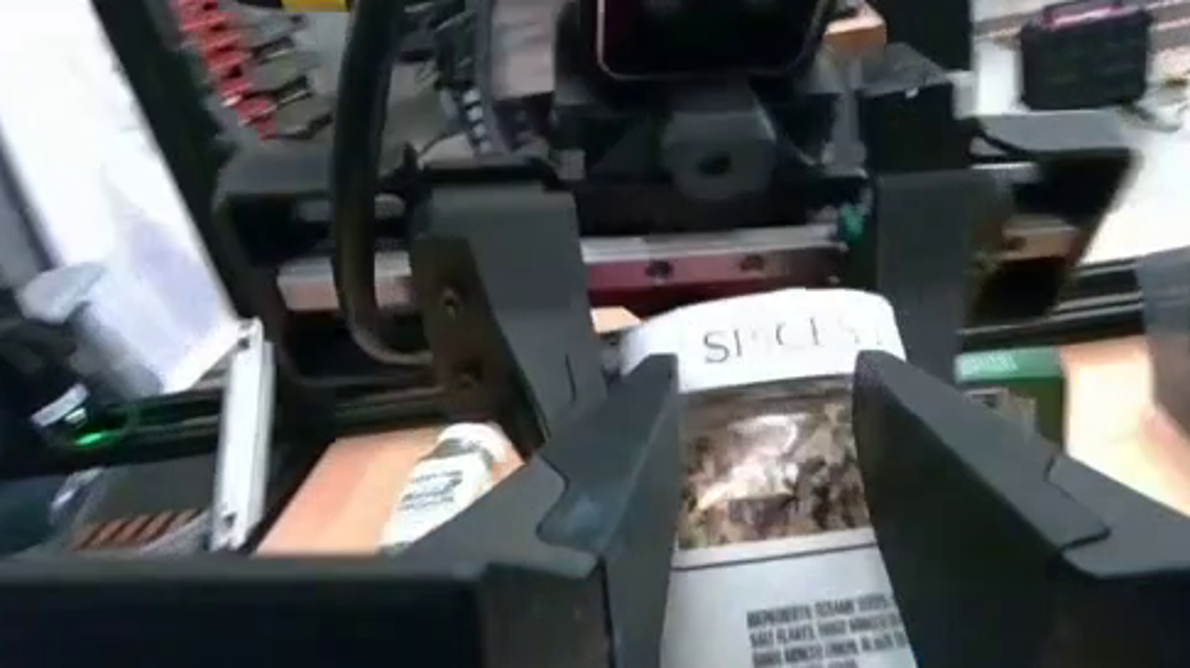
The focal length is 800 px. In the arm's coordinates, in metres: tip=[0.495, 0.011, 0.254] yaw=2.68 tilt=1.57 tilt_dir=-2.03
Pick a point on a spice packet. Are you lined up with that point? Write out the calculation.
Spice packet: pixel (777, 466)
Where the gripper would land if lowered vertically: (770, 447)
Error right in the image ≈ 0.001 m
Error up in the image ≈ 0.000 m
Image right, in the arm's axes = (cos(yaw), sin(yaw)) = (cos(2.68), sin(2.68)) = (-0.895, 0.445)
Image up, in the arm's axes = (-sin(yaw), cos(yaw)) = (-0.445, -0.895)
Move = error right × image right + error up × image up = 0.001 × (-0.895, 0.445) + 0.000 × (-0.445, -0.895) = (-0.001, 0.000) m
Goal = tip + move = (0.495, 0.011) + (-0.001, 0.000) = (0.494, 0.011) m
Distance to move = √((-0.001)² + 0.000²) = 0.001 m
Lined up (within 0.02 m)? 0.001 < 0.02, so yes
